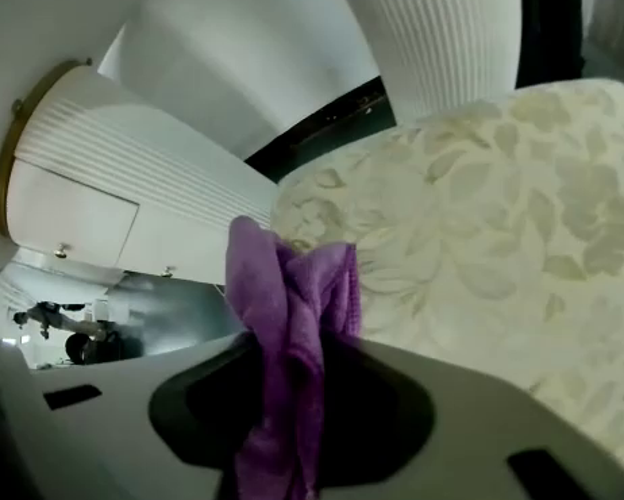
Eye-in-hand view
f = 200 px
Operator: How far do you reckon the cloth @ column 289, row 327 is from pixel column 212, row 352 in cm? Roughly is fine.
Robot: ~4 cm
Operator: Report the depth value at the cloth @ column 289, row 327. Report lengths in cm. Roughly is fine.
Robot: ~9 cm
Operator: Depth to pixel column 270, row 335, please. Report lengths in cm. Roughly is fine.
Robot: ~9 cm
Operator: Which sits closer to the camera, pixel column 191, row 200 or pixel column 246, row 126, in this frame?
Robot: Pixel column 191, row 200
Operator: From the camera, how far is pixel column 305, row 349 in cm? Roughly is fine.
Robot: ~8 cm
